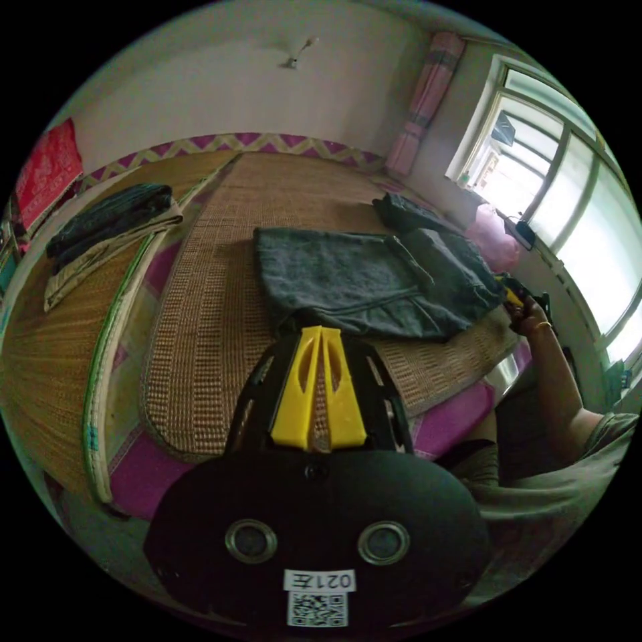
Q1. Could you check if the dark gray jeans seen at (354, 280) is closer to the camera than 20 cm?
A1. No.

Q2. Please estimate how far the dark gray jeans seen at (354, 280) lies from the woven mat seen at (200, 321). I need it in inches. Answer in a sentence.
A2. In the real scene, the dark gray jeans seen at (354, 280) and the woven mat seen at (200, 321) are separated by 11.8 in, point to point.

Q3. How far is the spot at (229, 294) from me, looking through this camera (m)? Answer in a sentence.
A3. Measured from the camera, the spot at (229, 294) is 0.307 m away.

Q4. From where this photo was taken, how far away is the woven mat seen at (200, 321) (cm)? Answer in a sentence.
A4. Relative to the camera, the woven mat seen at (200, 321) sits at a depth of 26.5 cm.

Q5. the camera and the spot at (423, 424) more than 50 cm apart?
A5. No.

